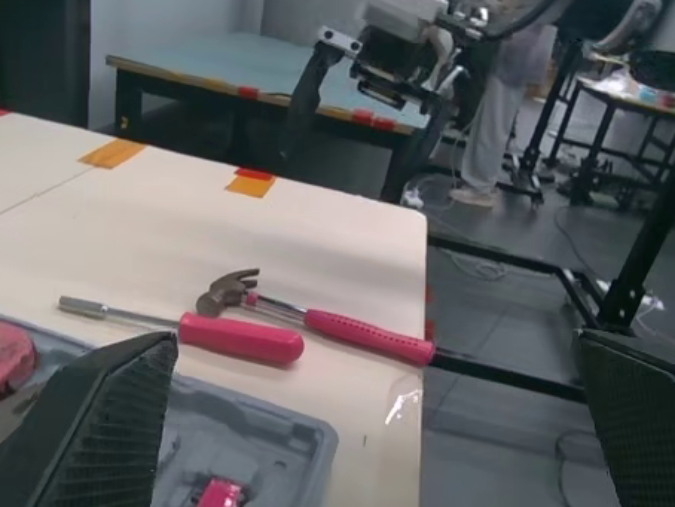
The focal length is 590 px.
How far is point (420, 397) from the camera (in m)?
0.41
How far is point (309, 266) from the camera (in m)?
0.55
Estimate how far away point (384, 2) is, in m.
0.34
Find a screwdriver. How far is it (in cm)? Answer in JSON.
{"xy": [271, 345], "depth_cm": 39.7}
